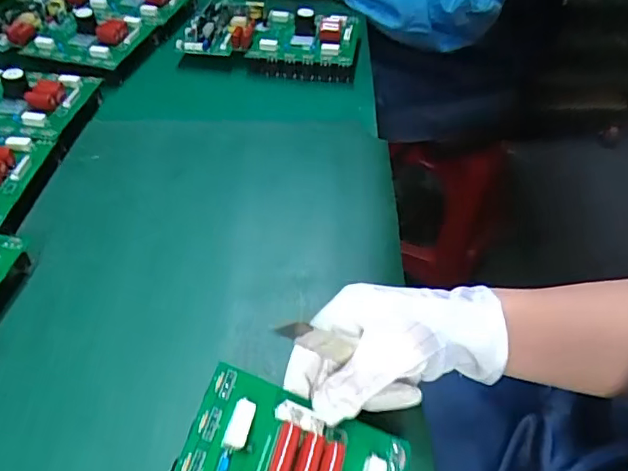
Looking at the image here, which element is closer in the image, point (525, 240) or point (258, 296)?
point (258, 296)

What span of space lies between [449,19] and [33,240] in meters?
0.649

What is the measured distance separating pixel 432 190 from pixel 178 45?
109.0cm

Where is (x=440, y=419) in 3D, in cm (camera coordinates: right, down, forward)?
(10.5, 15.2, 44.1)

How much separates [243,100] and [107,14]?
0.235m

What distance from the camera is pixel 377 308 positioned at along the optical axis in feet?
1.067

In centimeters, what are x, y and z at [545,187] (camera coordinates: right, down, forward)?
(70.5, -14.9, 161.4)

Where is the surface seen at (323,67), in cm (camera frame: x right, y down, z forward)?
(1.2, -20.8, 63.9)

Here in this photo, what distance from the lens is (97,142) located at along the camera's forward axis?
1.832ft

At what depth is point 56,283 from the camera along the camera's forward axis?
1.406ft

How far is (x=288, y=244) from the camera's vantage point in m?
0.475

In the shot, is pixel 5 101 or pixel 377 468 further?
pixel 5 101

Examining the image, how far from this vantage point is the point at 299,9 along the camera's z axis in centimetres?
65.3

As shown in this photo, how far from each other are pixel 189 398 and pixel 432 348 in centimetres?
18.3

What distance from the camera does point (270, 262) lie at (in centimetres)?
46.0

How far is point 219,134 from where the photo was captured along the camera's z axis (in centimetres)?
55.9

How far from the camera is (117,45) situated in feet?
2.081

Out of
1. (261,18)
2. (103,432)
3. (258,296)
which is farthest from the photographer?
(261,18)

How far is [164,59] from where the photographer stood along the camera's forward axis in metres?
0.658

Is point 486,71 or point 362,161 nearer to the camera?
point 362,161

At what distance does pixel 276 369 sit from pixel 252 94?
39.5cm

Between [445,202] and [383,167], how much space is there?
1.160 m

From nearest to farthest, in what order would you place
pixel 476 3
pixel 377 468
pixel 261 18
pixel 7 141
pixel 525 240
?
pixel 377 468 → pixel 7 141 → pixel 261 18 → pixel 476 3 → pixel 525 240
